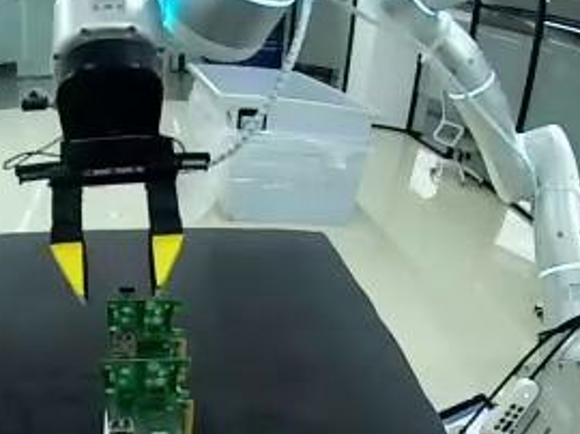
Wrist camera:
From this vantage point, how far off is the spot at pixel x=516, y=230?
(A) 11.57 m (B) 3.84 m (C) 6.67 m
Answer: B
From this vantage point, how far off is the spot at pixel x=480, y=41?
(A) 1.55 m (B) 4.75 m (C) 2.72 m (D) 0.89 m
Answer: B
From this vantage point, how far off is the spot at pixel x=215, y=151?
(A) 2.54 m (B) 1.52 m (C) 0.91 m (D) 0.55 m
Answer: A
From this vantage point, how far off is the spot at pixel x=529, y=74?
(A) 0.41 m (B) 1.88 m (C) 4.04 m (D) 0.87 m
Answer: C
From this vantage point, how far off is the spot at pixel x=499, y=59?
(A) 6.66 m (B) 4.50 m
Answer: B
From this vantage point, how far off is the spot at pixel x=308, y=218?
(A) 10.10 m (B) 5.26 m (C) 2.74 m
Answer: C
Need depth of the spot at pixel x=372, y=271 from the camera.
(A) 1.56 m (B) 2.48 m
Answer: B
